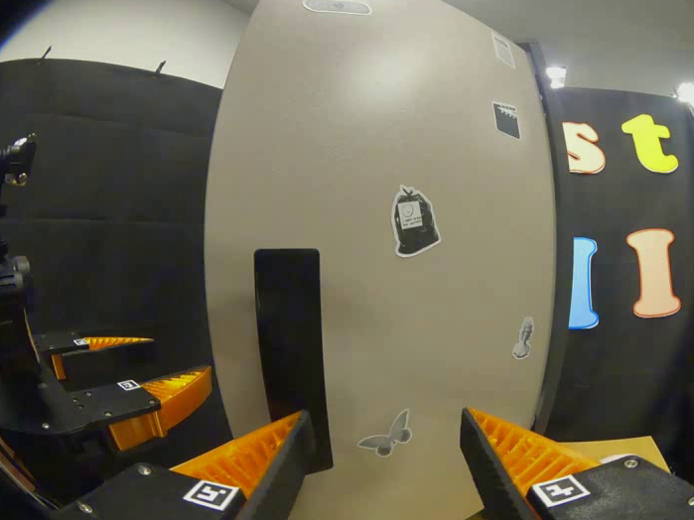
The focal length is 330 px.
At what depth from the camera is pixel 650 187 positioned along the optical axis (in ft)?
1.912

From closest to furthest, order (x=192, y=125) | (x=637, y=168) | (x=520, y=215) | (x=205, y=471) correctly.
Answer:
(x=205, y=471) → (x=520, y=215) → (x=637, y=168) → (x=192, y=125)

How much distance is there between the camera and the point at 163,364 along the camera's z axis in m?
0.710

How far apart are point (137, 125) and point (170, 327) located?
2.223 feet

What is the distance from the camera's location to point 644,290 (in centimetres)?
57.4

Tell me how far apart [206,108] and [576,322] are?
1.381 m

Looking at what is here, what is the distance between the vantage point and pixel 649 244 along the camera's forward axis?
0.578 metres

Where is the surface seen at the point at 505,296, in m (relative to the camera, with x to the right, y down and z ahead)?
(0.141, 0.036, 0.255)

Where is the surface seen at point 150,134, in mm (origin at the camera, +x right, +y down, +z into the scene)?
(-606, -428, 751)

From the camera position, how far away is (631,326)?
582 mm

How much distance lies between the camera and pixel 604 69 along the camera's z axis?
1349 millimetres

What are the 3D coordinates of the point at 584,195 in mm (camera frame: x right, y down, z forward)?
(674, -221, 708)

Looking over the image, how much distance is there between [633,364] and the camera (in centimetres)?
55.6

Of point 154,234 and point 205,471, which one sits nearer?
point 205,471

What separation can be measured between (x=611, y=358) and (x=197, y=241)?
1238 mm

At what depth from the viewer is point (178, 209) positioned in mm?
818

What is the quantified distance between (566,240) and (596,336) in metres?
0.615

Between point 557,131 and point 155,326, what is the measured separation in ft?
3.119

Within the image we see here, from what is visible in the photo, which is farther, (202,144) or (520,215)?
(202,144)

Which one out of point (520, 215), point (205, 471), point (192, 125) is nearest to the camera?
point (205, 471)

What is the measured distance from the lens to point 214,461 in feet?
0.300

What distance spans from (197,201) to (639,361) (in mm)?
1390

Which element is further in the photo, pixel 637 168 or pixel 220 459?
pixel 637 168
